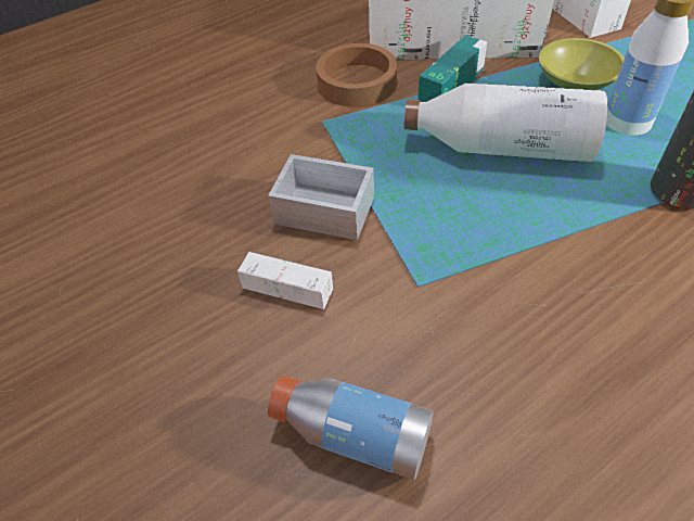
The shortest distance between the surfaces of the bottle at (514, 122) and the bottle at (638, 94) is 2.8 cm.
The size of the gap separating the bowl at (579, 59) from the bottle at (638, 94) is 1.0 cm.
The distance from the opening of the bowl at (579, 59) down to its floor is 2.7 cm.
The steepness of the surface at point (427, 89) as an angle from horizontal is 90°.
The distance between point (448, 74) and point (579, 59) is 17.0 cm.
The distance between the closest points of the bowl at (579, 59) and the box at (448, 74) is 5.9 cm.
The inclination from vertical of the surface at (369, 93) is 0°.
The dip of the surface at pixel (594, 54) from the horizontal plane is 50°.
